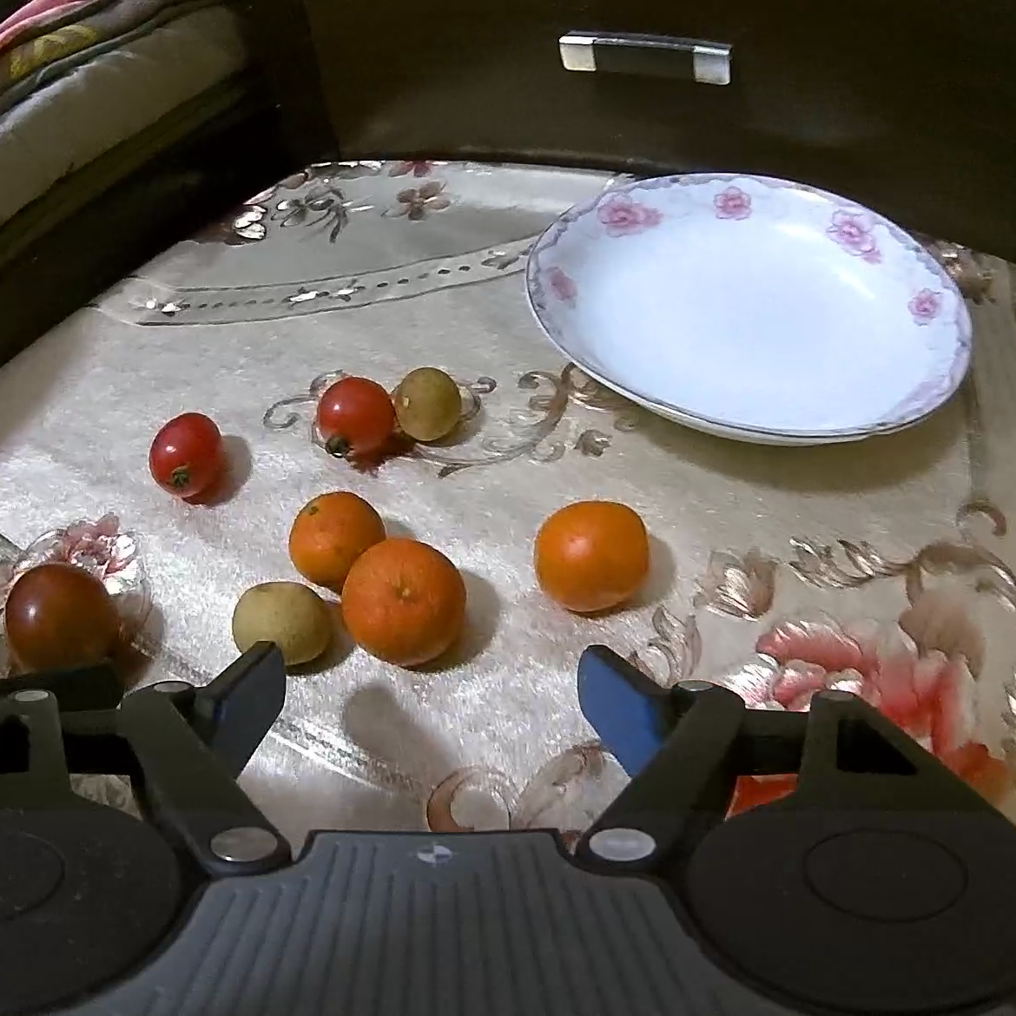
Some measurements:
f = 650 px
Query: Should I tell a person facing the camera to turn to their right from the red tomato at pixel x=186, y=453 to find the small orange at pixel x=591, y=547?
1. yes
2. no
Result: 2. no
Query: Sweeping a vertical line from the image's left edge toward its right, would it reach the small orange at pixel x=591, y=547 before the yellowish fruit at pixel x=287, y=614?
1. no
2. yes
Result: 1. no
